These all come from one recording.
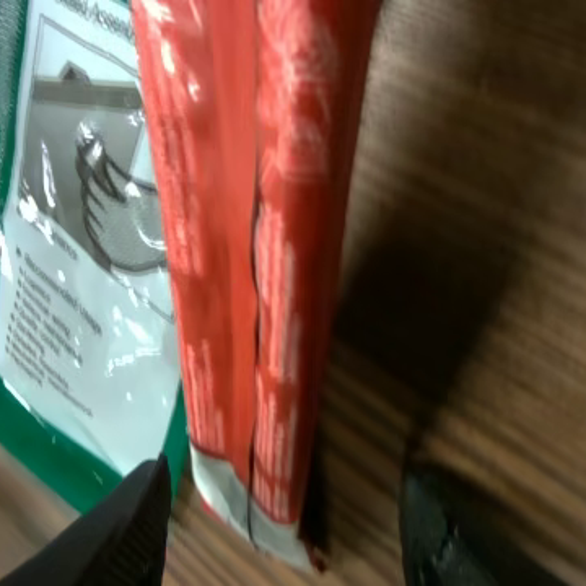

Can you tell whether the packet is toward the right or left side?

Left

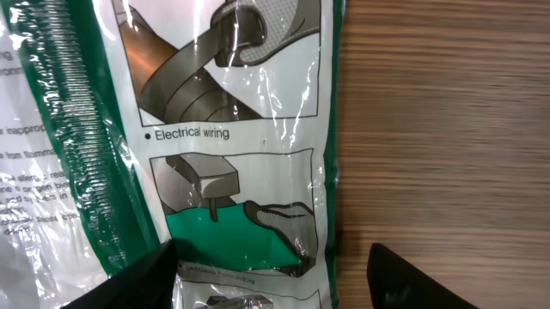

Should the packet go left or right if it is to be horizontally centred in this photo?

Right

